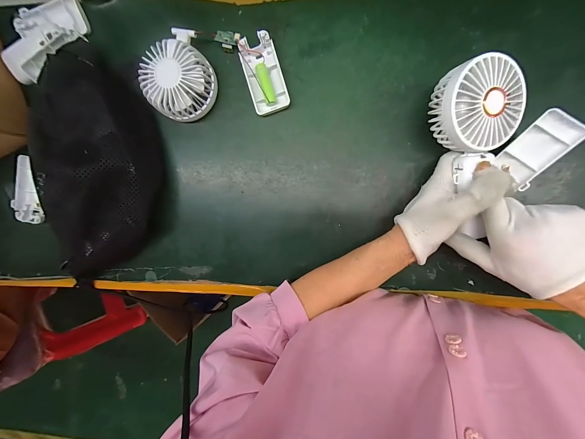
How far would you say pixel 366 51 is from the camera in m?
0.314

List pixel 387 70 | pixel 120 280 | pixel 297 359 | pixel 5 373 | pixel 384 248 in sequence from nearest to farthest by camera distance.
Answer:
pixel 297 359 < pixel 384 248 < pixel 387 70 < pixel 120 280 < pixel 5 373

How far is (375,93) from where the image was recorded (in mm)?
320

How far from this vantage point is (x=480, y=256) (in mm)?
272

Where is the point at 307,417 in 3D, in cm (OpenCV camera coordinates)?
(1.1, 14.8, 19.0)

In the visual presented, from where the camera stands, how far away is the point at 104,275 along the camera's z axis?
1.234ft

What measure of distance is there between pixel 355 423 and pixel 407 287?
0.652 ft

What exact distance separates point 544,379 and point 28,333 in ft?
3.282

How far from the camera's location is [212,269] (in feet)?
1.189

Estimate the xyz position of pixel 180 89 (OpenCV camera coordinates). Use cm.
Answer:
(-13.2, -15.3, 29.8)

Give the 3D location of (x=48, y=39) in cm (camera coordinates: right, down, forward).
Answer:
(-31.8, -23.5, 33.2)

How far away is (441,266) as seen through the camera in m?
0.330

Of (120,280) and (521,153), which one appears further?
(120,280)

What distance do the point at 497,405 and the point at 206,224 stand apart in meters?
0.344

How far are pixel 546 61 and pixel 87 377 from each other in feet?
5.275

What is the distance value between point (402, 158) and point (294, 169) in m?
0.139

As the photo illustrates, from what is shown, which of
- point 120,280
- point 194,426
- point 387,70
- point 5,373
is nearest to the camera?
point 194,426

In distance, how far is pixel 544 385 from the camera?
0.188 m

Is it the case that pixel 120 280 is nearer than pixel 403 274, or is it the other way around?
pixel 403 274

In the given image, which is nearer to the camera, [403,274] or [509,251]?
[509,251]

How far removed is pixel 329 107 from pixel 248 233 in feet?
0.656

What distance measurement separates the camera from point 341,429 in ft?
0.581

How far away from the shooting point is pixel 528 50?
0.299 meters
